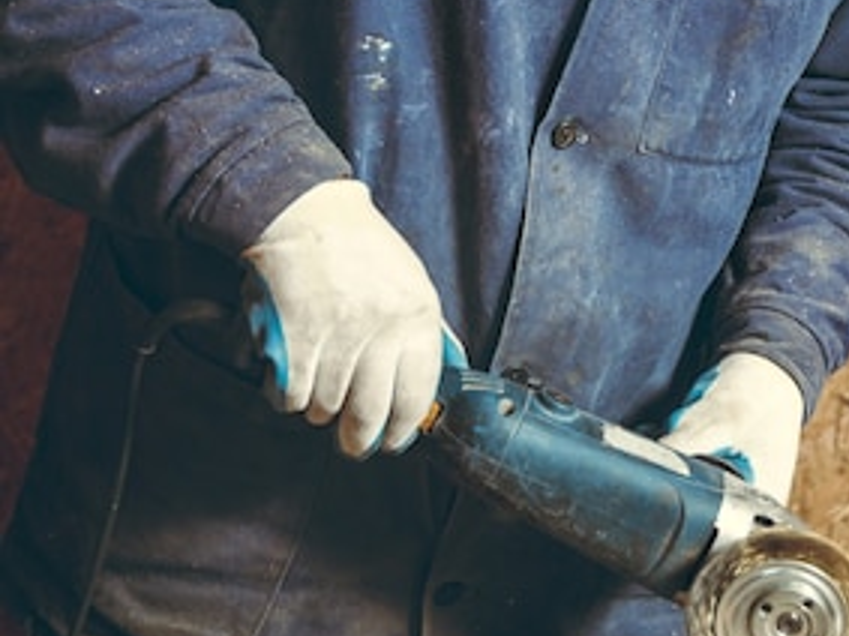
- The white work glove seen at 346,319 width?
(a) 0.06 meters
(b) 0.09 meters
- (b)
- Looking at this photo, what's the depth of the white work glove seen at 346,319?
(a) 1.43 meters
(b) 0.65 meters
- (a)
